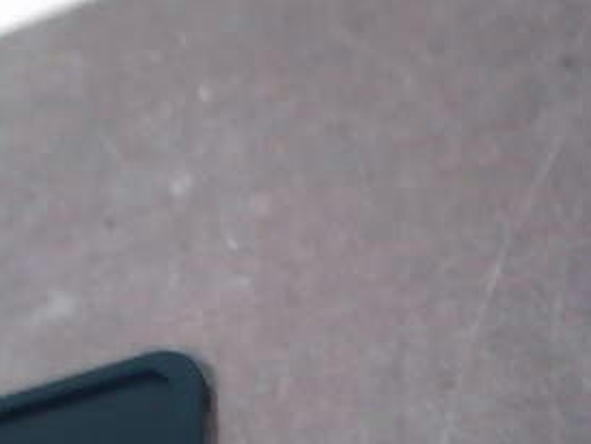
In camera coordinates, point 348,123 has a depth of 47.8 centimeters.
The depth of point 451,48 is 49.9 centimeters.
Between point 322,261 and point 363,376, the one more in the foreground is point 363,376.
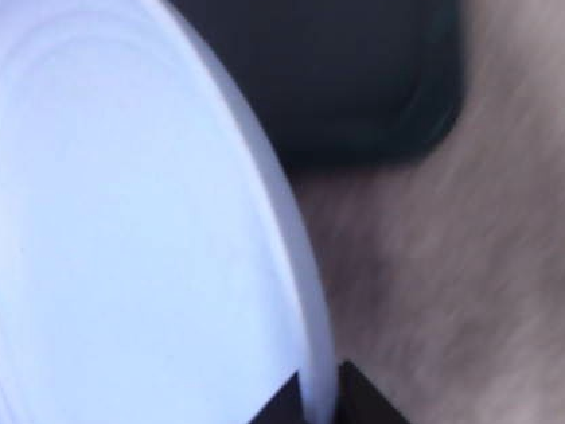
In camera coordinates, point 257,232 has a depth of 12.8 centimeters.
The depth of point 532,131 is 17.2 centimeters.
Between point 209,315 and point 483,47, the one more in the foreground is point 209,315.
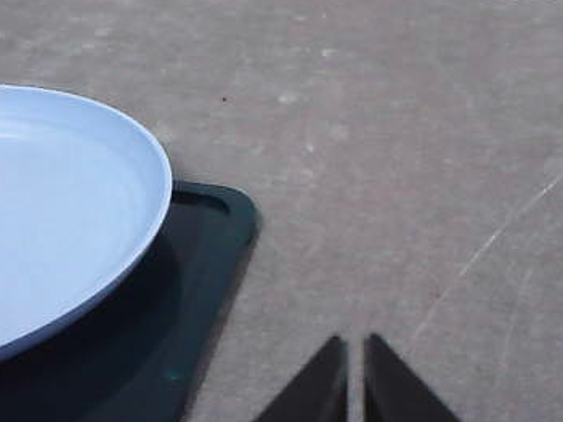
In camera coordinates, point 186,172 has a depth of 39.3 centimeters.
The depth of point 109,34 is 54.3 centimeters.
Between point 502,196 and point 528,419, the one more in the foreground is point 528,419.
